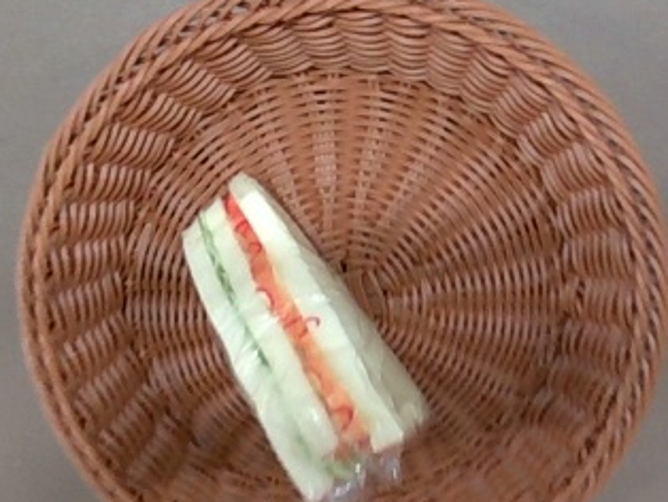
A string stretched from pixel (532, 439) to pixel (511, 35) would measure 19.6 centimeters.
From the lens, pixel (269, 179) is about 40.4 centimeters away.
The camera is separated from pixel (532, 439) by 41.0 centimeters.
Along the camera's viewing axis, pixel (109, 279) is 40.9 centimeters out.
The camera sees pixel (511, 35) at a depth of 34.6 centimeters.
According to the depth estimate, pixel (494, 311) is 41.4 centimeters from the camera.
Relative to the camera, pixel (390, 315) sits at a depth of 41.3 centimeters.
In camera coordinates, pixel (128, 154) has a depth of 38.5 centimeters.
